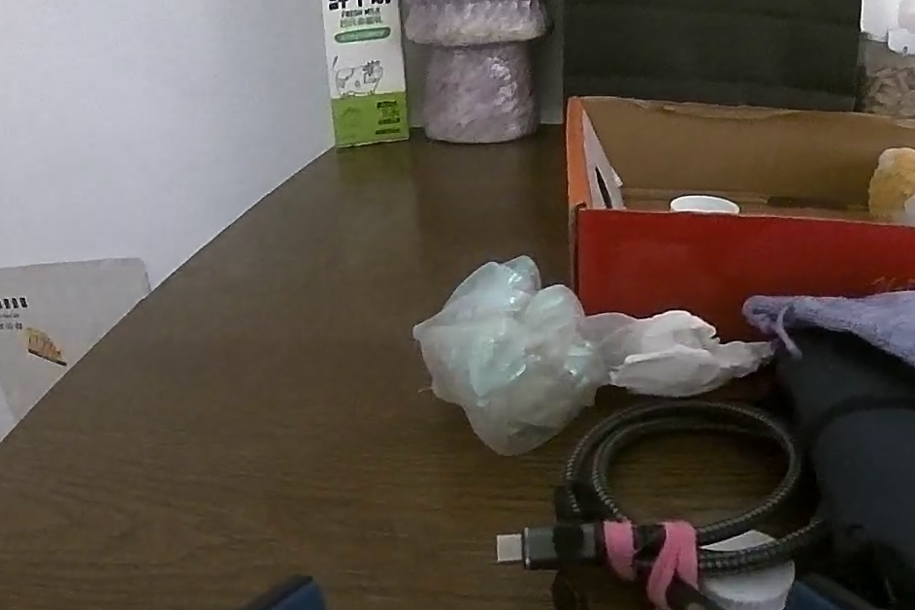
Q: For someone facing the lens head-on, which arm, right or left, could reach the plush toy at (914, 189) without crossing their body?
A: left
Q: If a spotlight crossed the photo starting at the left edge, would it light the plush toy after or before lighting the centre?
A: after
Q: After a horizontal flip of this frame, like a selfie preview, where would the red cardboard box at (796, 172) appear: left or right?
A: left
